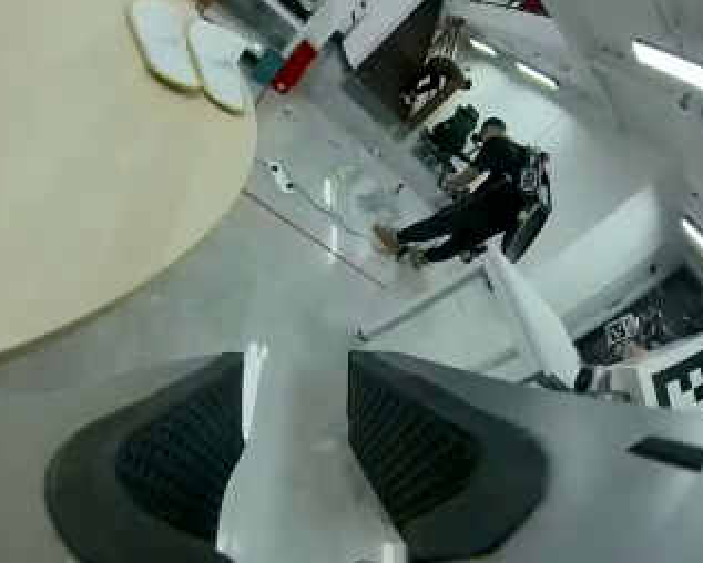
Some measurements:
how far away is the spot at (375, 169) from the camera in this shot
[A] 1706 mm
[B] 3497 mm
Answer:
B
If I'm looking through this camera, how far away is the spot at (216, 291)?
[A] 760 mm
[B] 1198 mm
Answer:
B
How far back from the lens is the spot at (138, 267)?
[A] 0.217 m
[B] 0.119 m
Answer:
A
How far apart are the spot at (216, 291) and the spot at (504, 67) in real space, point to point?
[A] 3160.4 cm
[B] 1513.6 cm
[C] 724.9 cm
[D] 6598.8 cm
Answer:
C
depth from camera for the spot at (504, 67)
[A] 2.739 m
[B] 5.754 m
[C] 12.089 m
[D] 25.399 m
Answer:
B
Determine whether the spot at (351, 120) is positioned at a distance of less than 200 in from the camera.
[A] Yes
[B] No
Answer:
A
